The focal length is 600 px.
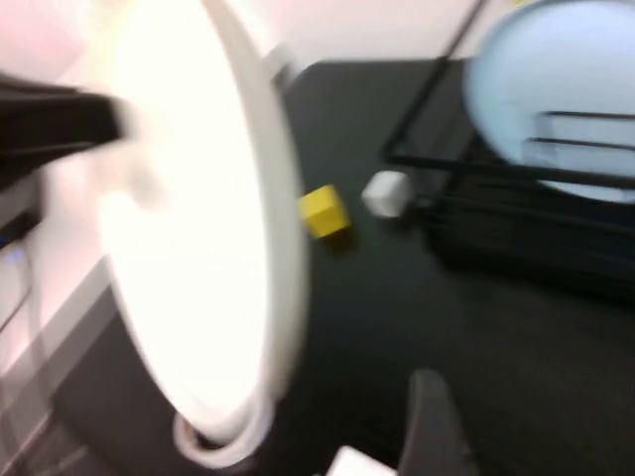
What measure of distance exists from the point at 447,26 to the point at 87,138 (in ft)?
1.832

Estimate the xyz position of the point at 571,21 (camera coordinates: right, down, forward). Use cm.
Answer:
(17.6, -15.8, 41.6)

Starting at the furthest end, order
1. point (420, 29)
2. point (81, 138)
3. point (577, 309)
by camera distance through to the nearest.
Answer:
point (420, 29), point (577, 309), point (81, 138)

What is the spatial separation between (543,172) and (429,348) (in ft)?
0.584

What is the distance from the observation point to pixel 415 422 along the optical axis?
9.4 cm

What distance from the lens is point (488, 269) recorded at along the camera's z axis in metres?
0.533

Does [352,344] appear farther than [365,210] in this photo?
No

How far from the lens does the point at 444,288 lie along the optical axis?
0.541 m

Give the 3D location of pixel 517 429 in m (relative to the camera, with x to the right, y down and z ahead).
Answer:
(0.149, 0.131, 0.445)

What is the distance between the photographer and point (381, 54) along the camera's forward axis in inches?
32.30

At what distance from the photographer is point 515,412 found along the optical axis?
45.3 cm

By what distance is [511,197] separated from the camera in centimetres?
56.2

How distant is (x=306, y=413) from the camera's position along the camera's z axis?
20.75 inches

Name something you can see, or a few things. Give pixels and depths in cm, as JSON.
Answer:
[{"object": "small white block", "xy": [386, 192], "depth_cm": 60.9}, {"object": "small yellow block", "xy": [323, 211], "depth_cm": 63.2}]

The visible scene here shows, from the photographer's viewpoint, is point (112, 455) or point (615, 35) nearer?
point (615, 35)

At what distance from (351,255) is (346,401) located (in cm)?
15.6

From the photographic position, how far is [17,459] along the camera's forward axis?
0.650 metres

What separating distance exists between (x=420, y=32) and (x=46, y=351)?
0.608 metres
